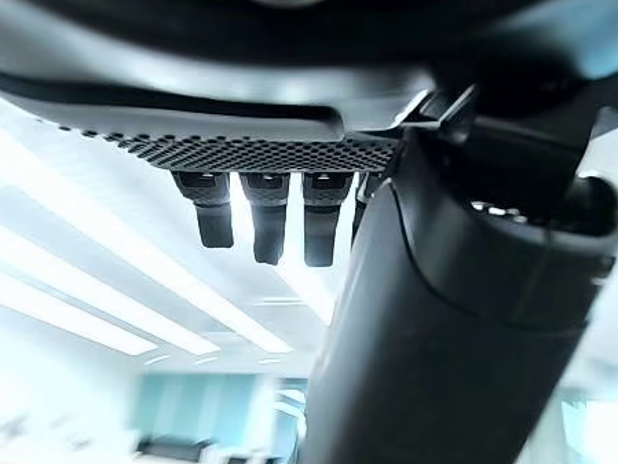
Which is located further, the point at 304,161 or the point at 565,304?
the point at 304,161

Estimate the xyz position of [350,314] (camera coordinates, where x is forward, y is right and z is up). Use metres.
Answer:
(0.068, 0.007, -0.014)

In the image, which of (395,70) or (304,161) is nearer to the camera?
(395,70)

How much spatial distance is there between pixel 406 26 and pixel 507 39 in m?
0.011

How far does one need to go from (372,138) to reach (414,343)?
3.6 cm

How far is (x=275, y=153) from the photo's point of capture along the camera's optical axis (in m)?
0.089

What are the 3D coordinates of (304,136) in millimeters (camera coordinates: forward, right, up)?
(66, -1, 15)

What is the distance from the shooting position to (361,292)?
0.215ft

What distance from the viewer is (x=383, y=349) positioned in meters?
0.063

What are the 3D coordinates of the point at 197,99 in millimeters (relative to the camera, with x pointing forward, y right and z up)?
(57, -15, 18)

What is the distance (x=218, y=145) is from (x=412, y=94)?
4.1cm

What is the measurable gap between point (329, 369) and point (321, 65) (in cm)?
5.0

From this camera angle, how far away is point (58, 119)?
0.063 m

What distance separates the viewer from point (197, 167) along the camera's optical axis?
4.05 inches

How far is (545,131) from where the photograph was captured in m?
0.053

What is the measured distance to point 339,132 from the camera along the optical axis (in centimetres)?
6.3

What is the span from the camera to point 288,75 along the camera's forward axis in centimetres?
5.2

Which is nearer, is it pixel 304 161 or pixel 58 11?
pixel 58 11

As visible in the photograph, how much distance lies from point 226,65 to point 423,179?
2.9 cm

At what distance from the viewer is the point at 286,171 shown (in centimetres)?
11.3

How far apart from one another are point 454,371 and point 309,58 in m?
0.047
